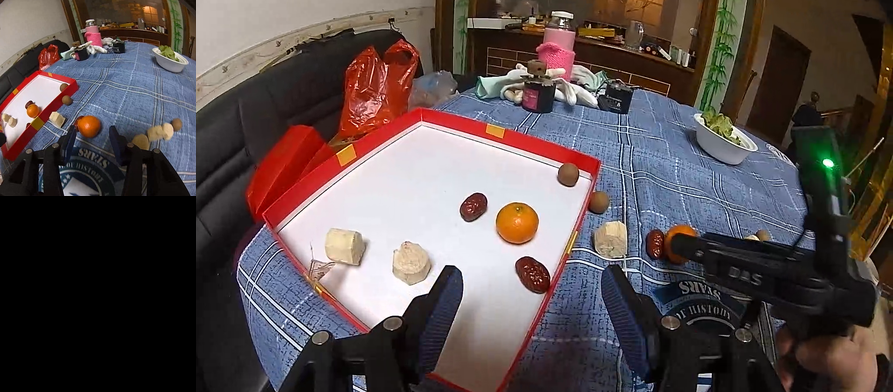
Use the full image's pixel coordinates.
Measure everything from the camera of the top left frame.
How much farther than the chunk @ 57,121 is the pink-sleeved jar @ 93,35 from the camera? Round it.
25cm

How far does the camera sit from the black cup @ 118,47? Round it.
36cm

Report the point-to-point distance between the black cup @ 118,47 and pixel 153,64. Round it.
17cm

Distance between the longan @ 67,100 and the red bag @ 47,56 please
Round it.
84cm

What is the Euclidean distance between the dark jar @ 81,53 and the pink-sleeved jar @ 93,35? Round it.
15cm

Report the depth difference of the dark jar @ 81,53 with respect to pixel 46,110. Round it.
19cm

Pick the nearer of the red bag @ 47,56 and the longan @ 67,100.
the longan

